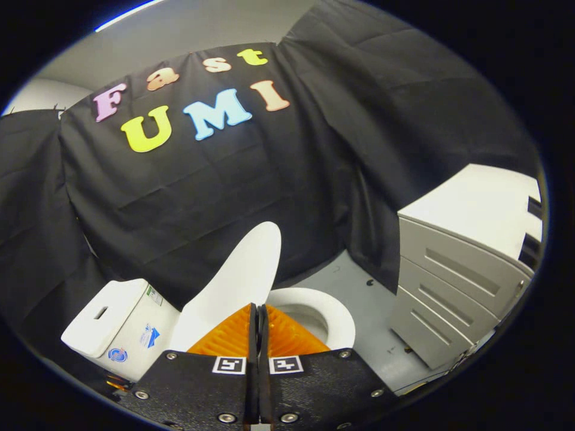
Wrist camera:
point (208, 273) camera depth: 1.05 m
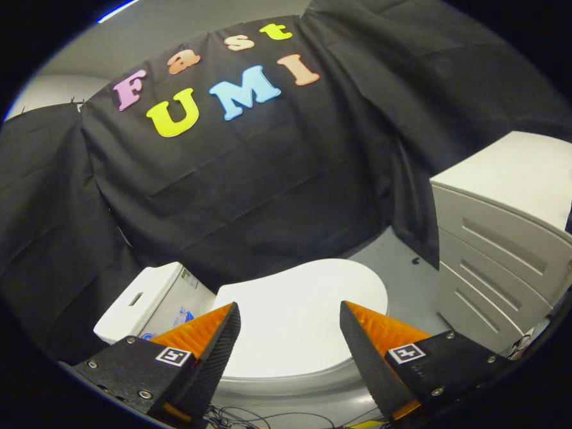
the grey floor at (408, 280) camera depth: 0.78 m
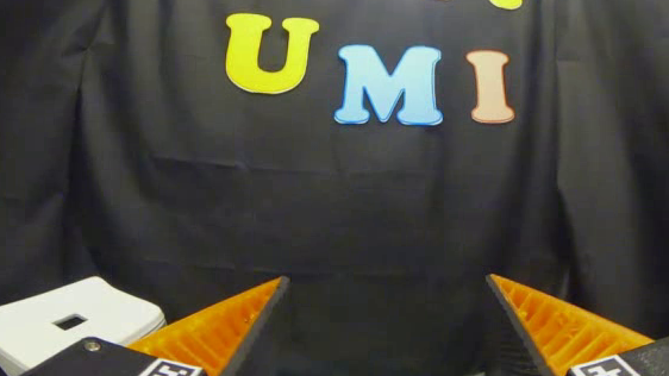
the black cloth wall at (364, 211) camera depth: 1.18 m
